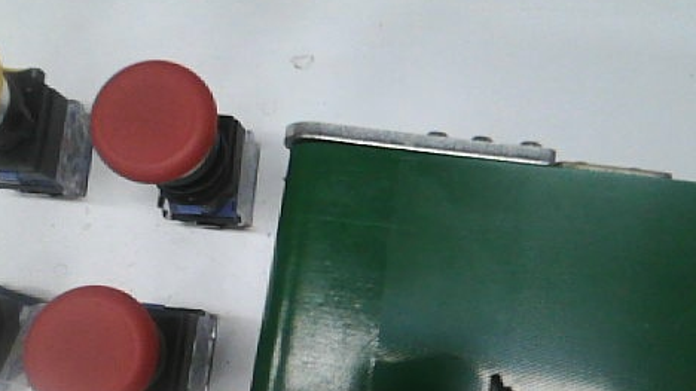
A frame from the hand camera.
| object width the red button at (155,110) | 4 cm |
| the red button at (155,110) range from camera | 22 cm |
